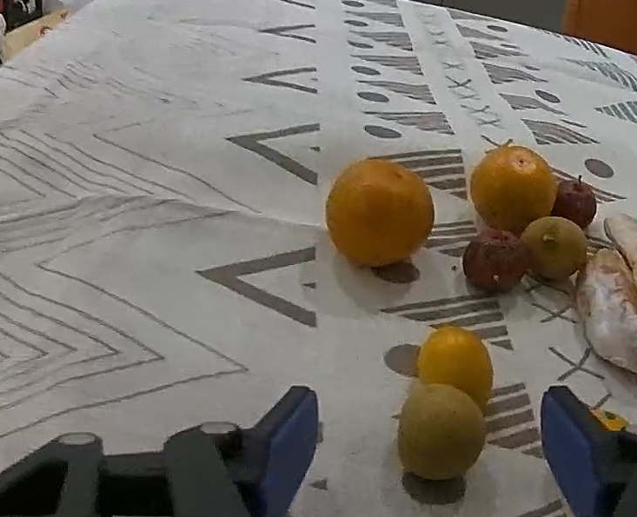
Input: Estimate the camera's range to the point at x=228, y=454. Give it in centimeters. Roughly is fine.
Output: I'd say 10 cm.
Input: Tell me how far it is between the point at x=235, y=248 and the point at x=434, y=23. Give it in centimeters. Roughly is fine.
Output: It's about 33 cm.
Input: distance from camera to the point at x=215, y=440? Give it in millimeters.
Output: 100 mm or so.
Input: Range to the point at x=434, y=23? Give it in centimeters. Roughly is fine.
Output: The camera is 49 cm from the point at x=434, y=23.
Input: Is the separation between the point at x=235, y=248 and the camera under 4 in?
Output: no
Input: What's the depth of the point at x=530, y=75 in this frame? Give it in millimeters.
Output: Close to 426 mm.
